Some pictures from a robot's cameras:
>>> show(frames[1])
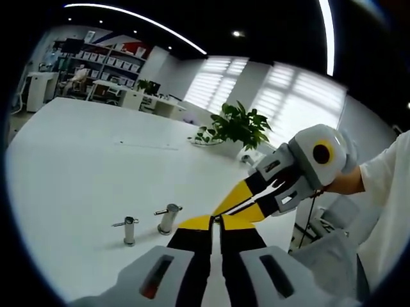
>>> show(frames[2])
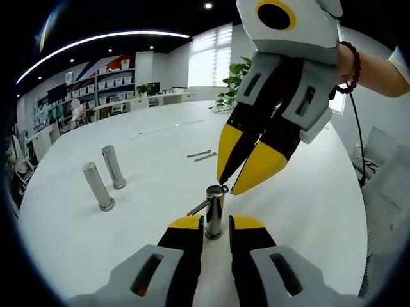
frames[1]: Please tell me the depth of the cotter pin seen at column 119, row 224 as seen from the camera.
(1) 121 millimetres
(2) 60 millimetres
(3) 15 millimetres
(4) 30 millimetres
1

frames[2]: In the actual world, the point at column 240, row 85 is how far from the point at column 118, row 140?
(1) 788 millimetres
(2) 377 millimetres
2

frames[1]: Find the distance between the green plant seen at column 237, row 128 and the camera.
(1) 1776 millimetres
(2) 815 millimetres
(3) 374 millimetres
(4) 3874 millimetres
2

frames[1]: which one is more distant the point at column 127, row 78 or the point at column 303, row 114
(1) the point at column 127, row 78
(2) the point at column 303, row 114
1

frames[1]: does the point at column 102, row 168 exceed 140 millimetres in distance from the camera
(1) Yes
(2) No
1

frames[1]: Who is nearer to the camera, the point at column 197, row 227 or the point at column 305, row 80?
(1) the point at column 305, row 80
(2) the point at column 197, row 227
2

